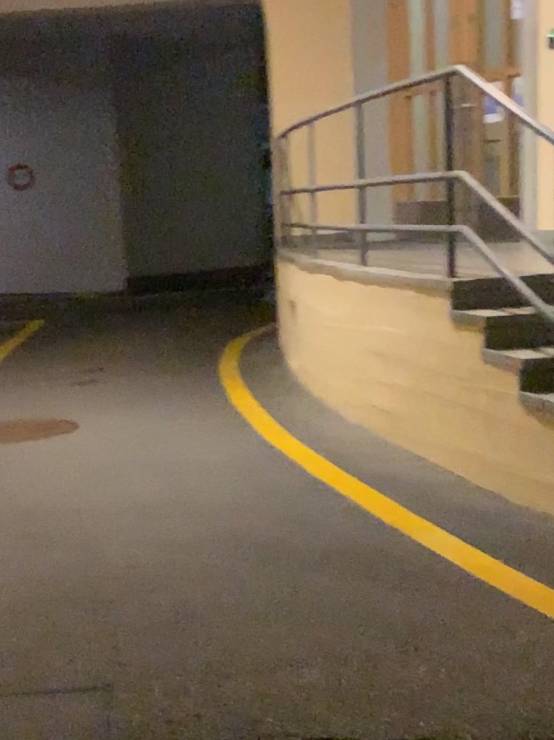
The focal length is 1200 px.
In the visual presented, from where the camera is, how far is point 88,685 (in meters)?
3.43

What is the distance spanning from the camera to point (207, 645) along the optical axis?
12.1 feet

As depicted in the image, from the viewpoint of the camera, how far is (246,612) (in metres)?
3.97

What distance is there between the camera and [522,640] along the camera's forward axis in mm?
3651

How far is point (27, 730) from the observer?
10.4 feet
